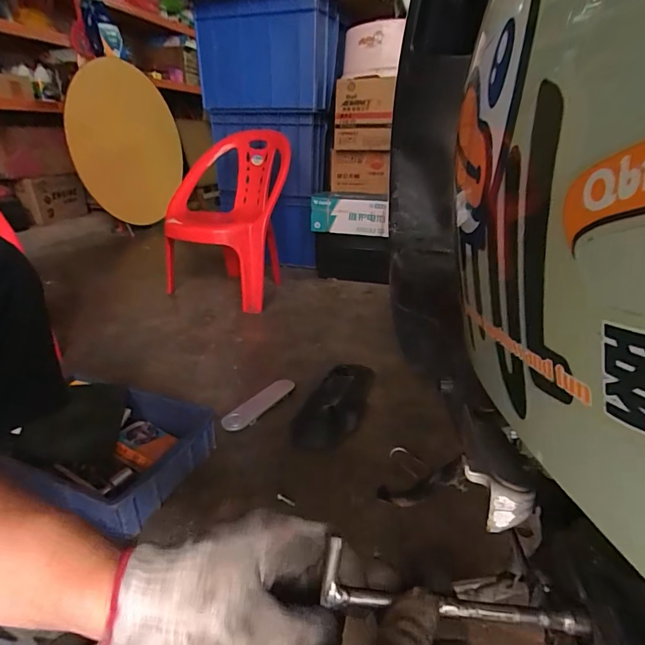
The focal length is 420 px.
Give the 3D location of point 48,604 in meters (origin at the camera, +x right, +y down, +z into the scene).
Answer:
(-0.143, 0.147, 0.217)

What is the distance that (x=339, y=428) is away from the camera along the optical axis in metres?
0.81

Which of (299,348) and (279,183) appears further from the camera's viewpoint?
(279,183)

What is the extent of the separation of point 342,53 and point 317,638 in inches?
73.43

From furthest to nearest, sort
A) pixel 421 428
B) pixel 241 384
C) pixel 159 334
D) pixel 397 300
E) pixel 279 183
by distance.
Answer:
pixel 279 183 → pixel 159 334 → pixel 241 384 → pixel 421 428 → pixel 397 300

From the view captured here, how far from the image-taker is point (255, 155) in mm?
1593

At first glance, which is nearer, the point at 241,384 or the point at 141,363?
the point at 241,384

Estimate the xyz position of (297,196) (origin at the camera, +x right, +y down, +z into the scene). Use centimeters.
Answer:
(-10.6, -53.8, 177.4)

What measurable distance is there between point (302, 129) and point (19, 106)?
156.8cm

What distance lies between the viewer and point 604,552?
9.76 inches

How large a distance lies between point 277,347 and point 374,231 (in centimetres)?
66.2

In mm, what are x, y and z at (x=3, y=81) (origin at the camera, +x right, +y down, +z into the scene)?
(-1659, -1252, 2162)

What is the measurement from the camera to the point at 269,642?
0.22 meters

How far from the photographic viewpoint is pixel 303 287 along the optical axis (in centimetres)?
167.9

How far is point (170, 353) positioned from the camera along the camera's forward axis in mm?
1140

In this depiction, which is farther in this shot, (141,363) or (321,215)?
(321,215)

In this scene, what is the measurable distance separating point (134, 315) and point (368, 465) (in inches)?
40.44

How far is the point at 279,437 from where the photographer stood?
82.2cm

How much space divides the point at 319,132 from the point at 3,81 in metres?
1.80

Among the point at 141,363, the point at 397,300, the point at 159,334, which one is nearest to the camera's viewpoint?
the point at 397,300

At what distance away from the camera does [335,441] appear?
0.80 m

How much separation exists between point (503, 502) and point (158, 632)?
18.6cm

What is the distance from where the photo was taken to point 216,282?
5.616ft
